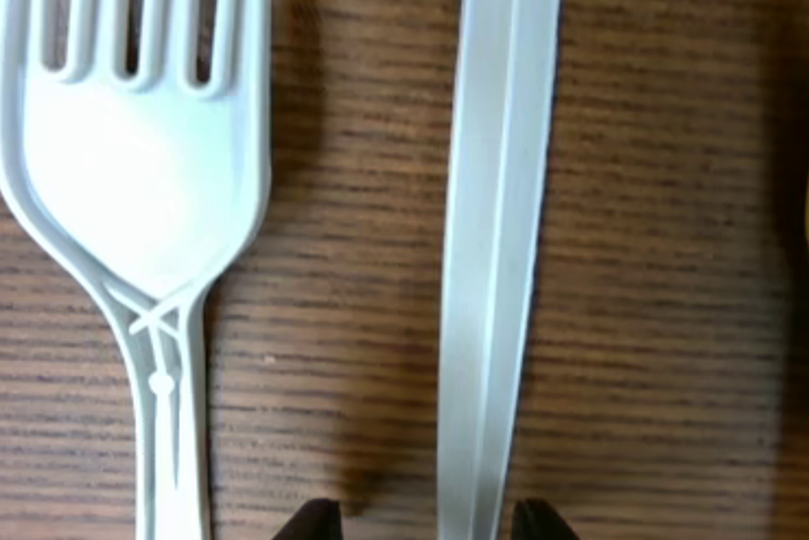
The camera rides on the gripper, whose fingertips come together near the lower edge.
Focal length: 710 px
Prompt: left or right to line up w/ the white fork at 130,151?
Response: Left

